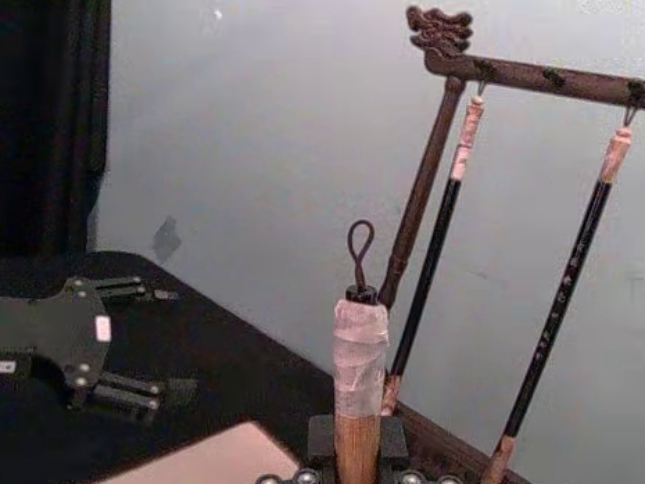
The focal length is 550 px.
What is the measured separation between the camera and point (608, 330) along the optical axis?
0.436m

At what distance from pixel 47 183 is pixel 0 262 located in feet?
0.634

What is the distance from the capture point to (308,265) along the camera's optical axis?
644 millimetres

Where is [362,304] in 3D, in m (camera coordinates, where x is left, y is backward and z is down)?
(-0.010, -0.132, 0.015)

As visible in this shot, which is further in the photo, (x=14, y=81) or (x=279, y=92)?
(x=14, y=81)

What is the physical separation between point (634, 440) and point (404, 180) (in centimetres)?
30.4

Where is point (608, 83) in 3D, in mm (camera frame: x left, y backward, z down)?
(-144, -274, -80)

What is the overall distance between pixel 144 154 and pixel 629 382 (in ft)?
2.338

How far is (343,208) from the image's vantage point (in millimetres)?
605

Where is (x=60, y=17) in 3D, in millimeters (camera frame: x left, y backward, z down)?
(403, -850, -346)

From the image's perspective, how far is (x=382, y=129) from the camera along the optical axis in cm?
56.6

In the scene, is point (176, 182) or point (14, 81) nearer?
point (176, 182)

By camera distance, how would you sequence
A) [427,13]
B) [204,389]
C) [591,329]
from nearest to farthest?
1. [427,13]
2. [591,329]
3. [204,389]

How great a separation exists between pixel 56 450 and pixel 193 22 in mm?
566

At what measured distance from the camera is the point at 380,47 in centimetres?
56.1

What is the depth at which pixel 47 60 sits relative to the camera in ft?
2.854

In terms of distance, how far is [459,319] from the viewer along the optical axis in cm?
52.1

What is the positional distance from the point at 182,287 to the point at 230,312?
9.2 centimetres

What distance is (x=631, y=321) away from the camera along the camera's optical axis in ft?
1.394

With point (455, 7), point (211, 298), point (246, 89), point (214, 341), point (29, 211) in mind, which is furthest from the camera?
point (29, 211)

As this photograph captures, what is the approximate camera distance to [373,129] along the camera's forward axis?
1.879 ft

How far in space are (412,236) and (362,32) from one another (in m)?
0.300

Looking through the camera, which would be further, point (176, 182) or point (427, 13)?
point (176, 182)
